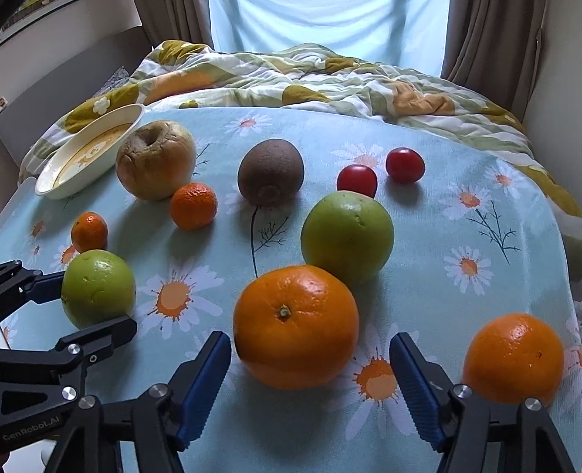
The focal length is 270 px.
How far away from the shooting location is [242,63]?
2.737 ft

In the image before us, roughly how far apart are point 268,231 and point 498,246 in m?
0.178

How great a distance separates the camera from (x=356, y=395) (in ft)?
0.379

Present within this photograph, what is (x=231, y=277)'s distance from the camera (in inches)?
6.56

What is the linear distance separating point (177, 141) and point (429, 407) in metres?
0.227

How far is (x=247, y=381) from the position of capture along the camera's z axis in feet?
0.411

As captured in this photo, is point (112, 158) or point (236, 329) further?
point (112, 158)

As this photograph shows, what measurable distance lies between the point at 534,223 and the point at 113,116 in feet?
1.875

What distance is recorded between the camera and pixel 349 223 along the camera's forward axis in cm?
13.0

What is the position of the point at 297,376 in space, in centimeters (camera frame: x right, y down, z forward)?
(0.2, 5.5, 9.6)

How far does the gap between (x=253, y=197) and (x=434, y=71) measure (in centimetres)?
147.5

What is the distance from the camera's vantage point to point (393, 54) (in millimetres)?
1107

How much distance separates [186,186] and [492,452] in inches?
10.29

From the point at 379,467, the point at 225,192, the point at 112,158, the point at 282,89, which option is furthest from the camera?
the point at 282,89

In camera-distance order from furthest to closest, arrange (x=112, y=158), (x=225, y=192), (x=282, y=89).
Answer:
(x=282, y=89)
(x=112, y=158)
(x=225, y=192)

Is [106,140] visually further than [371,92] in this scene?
No

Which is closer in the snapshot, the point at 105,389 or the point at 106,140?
the point at 105,389

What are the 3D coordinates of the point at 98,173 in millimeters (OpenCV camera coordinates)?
(-230, -83, 253)

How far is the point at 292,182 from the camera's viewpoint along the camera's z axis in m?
0.185

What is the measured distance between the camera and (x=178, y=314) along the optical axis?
0.502 feet

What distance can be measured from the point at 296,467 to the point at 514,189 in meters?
0.297

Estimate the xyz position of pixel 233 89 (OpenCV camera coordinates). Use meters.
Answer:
(-0.179, -0.451, 0.715)

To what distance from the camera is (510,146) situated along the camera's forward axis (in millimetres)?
511
